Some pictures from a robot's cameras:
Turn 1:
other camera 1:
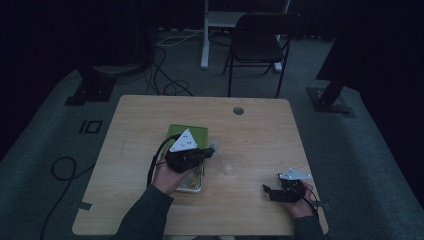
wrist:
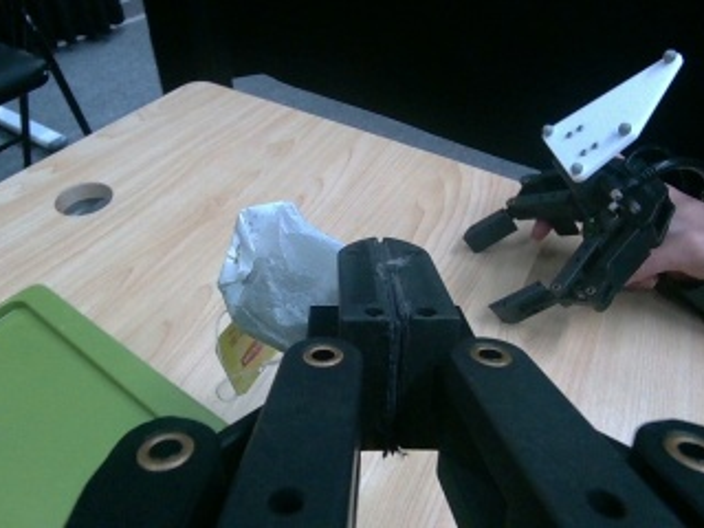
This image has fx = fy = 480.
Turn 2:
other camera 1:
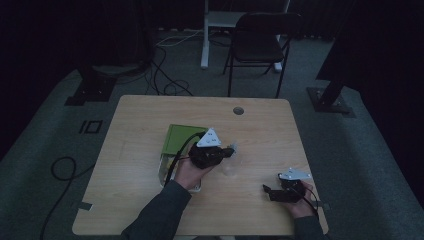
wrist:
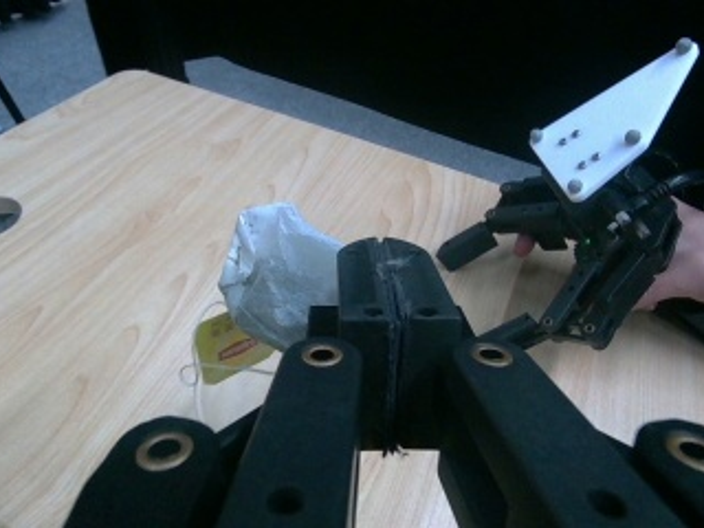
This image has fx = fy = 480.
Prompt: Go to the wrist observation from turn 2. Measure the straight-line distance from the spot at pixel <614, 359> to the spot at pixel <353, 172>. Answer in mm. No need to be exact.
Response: 251 millimetres

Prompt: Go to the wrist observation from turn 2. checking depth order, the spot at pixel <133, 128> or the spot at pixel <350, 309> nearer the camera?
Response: the spot at pixel <350, 309>

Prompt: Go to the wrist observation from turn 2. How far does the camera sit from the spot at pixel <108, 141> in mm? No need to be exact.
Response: 434 millimetres

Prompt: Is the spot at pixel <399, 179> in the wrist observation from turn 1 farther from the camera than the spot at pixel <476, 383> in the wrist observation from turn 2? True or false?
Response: true

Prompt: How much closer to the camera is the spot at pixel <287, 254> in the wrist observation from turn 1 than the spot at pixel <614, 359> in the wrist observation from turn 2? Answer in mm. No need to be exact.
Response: 196 millimetres

